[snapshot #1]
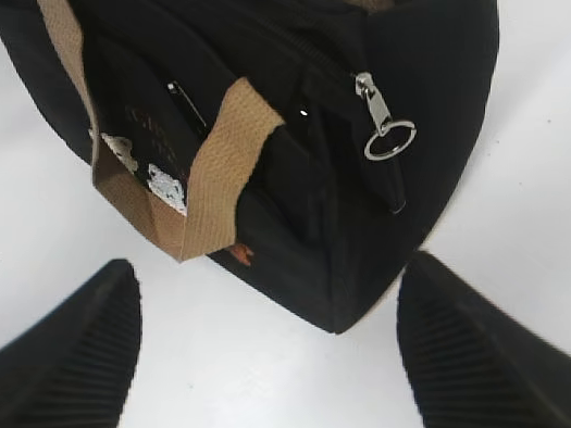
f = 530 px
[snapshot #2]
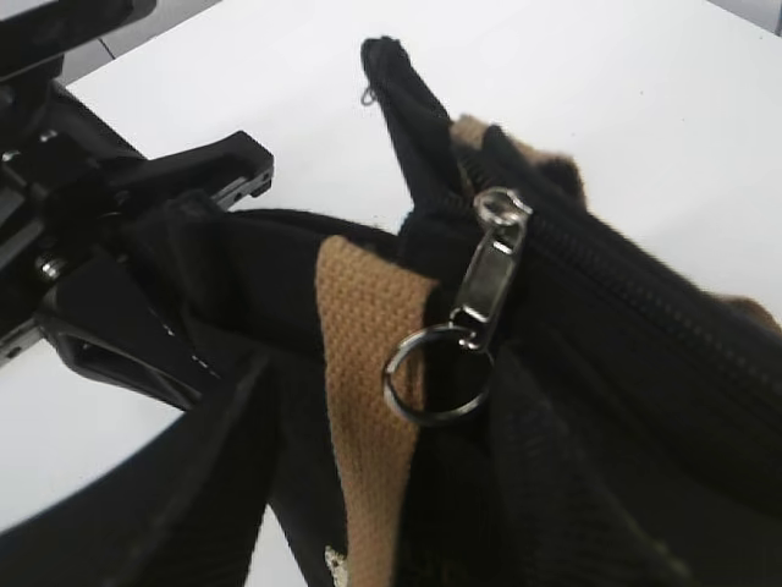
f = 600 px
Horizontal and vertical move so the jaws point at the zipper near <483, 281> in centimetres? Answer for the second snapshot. 1.7 cm right, then 2.9 cm up
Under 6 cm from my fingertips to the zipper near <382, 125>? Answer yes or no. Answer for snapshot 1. No
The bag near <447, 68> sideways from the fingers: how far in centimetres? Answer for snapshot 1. 7.6 cm right
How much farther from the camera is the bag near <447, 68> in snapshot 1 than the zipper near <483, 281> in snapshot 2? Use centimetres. 11.9 cm
